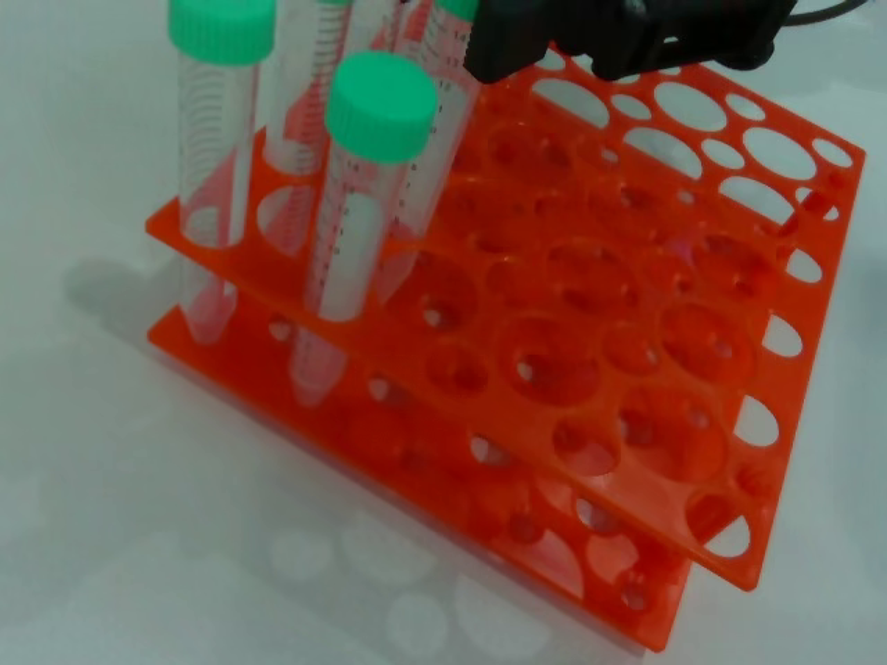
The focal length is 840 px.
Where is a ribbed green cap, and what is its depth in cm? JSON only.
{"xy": [383, 97], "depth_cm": 14.3}
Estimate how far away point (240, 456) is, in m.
0.224
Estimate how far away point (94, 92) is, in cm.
29.0
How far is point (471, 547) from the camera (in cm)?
22.6
